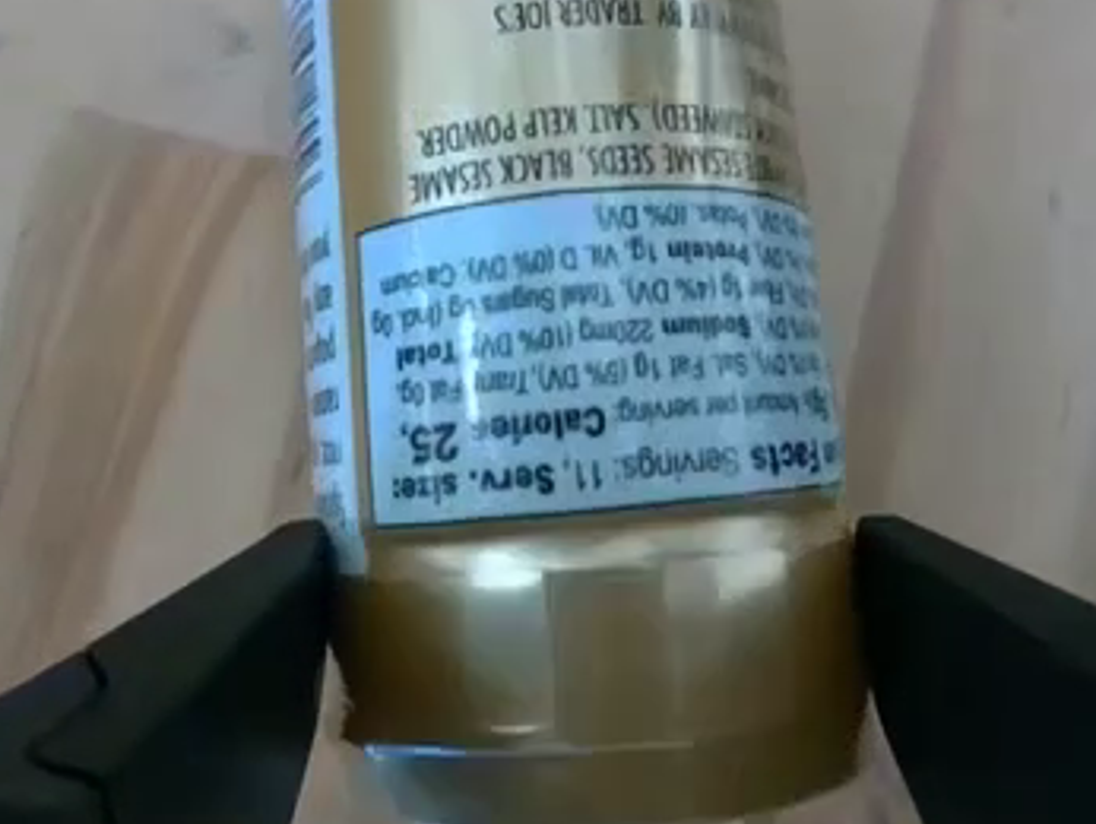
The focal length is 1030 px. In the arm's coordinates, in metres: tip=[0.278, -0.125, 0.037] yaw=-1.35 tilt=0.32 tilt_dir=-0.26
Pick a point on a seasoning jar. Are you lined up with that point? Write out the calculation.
Seasoning jar: at (574, 277)
Going straight down, the gripper lands at: (595, 559)
Gap right in the image ≈ -0.006 m
Gap up in the image ≈ 0.030 m
Image right, in the arm's axes = (cos(yaw), sin(yaw)) = (cos(-1.35), sin(-1.35)) = (0.219, -0.976)
Image up, in the arm's axes = (-sin(yaw), cos(yaw)) = (0.976, 0.219)
Move = gap right × image right + gap up × image up = -0.006 × (0.219, -0.976) + 0.030 × (0.976, 0.219) = (0.028, 0.012) m
Goal = tip + move = (0.278, -0.125) + (0.028, 0.012) = (0.306, -0.113) m
Length of the move = √(0.028² + 0.012²) = 0.030 m
Lined up (within 0.02 m)? 0.030 ≥ 0.02, so no
